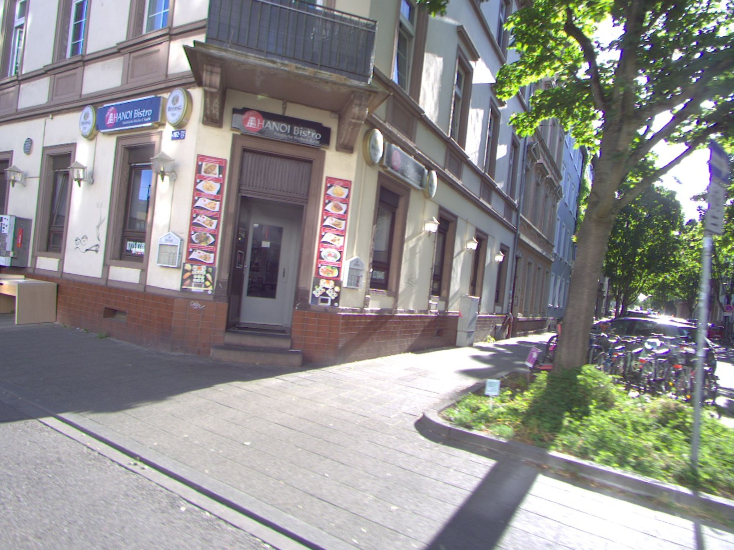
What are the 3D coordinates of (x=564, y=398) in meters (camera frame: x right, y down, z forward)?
(2.49, 1.50, 5.69)

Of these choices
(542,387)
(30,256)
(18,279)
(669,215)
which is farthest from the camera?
(669,215)

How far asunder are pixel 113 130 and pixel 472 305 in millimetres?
9468

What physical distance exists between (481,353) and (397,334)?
136 inches

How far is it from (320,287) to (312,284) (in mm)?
161

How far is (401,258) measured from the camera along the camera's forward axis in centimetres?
959

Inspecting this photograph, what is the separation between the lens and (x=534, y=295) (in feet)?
74.7

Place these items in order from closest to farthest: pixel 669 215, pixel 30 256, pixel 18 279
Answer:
pixel 18 279, pixel 30 256, pixel 669 215

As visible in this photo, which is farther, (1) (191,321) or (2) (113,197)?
(2) (113,197)

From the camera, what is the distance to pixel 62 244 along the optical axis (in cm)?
996

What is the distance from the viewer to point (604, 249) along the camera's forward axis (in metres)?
6.22

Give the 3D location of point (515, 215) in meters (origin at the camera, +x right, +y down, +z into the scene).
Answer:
(5.91, -2.27, 18.13)

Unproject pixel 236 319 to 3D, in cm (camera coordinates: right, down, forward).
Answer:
(-236, 78, 813)

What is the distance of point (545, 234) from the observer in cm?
2423

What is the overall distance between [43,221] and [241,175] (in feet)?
17.3

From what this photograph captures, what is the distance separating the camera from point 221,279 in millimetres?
7200

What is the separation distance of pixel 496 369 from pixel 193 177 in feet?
22.3

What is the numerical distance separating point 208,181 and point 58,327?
14.2 ft

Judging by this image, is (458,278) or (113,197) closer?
(113,197)

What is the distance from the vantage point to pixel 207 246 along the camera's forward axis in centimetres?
714

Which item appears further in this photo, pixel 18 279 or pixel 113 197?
pixel 18 279

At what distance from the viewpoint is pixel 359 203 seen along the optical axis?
316 inches

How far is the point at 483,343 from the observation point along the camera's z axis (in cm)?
1498
